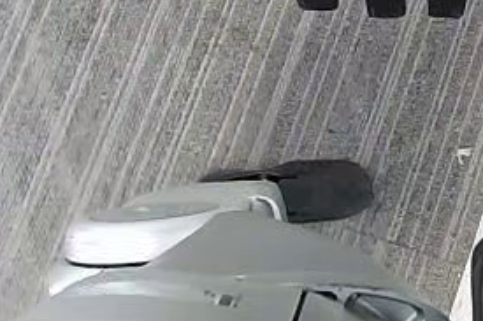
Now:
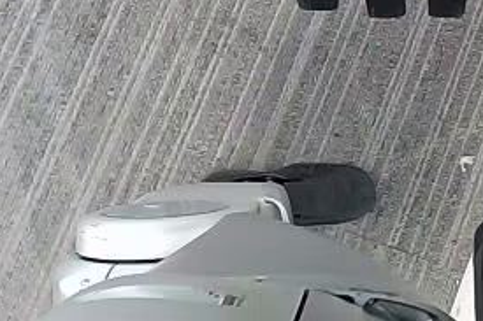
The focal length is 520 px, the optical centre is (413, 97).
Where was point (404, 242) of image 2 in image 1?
[404, 237]
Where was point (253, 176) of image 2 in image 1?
[248, 174]
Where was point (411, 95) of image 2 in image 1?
[405, 89]
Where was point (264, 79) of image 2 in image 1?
[256, 78]
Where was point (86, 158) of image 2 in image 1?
[82, 163]
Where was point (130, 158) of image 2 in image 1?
[125, 161]
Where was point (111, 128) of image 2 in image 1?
[105, 133]
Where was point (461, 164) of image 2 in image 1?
[457, 156]
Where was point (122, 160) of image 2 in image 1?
[117, 164]
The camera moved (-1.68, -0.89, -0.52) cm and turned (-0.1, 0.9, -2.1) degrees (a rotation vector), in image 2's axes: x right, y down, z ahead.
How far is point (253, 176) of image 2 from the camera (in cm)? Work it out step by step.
Match in image 1: (248, 174)
Lens distortion: small
Without the rotation = (248, 174) rotated by (0.1, -0.9, 2.1) degrees = (236, 167)
Shift in x = 236 − 253 = -17 px
Pixels from centre = 236 − 413 = -177 px
Depth = (focal length × move right − pixels from centre × move ahead) ÷ shift = (520 × (-1.68) − (-177) × (-0.52)) ÷ (-17) = (-873.6 − 92.04) ÷ (-17) = -965.64 ÷ (-17) = 56.8 cm
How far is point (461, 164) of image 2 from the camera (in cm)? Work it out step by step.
Match in image 1: (457, 156)
Lens distortion: small
Without the rotation = (457, 156) rotated by (0.1, -0.9, 2.1) degrees = (447, 156)
Shift in x = 447 − 461 = -14 px
Pixels from centre = 447 − 413 = 34 px
Depth = (focal length × move right − pixels from centre × move ahead) ÷ shift = (520 × (-1.68) − 34 × (-0.52)) ÷ (-14) = (-873.6 − (-17.68)) ÷ (-14) = -855.92 ÷ (-14) = 61.1 cm
